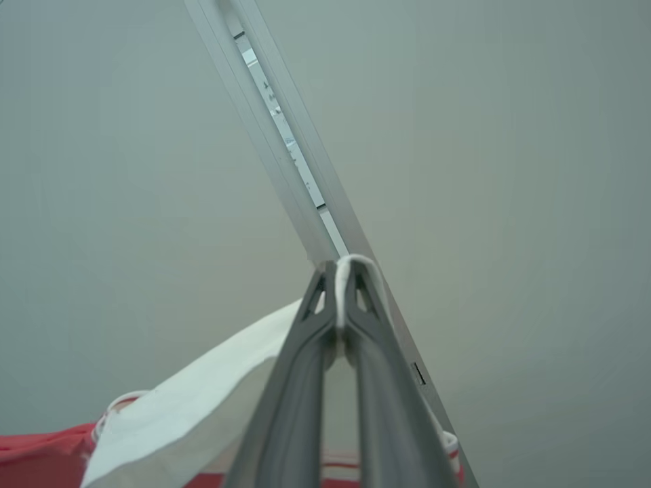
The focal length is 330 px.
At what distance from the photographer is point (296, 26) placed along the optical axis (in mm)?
427

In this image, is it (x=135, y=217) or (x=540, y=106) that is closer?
(x=540, y=106)

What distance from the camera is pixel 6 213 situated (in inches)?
21.69

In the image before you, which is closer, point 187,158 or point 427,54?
point 427,54

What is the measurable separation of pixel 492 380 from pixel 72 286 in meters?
0.652

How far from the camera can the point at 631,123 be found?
360 millimetres

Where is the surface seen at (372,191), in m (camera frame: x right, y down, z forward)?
(0.061, -0.068, 0.434)

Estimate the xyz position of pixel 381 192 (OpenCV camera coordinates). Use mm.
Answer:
(72, -67, 431)

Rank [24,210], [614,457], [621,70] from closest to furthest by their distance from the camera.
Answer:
[621,70] → [614,457] → [24,210]

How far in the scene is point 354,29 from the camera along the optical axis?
1.356ft

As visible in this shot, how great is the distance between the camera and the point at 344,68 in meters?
0.422

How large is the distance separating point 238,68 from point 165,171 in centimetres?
18.1

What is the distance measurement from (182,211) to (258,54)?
243 millimetres

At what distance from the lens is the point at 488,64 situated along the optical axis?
1.269 ft

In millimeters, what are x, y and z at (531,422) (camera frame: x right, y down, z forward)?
(271, 235, 430)

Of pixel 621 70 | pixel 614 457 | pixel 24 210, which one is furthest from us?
pixel 24 210

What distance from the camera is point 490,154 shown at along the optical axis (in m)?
0.397

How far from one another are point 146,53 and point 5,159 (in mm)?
314

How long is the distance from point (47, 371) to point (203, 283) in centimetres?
35.8

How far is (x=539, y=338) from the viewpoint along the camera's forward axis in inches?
16.26

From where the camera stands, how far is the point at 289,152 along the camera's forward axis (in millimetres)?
454

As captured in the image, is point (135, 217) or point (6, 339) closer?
point (135, 217)

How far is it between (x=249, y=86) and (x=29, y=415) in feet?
2.326
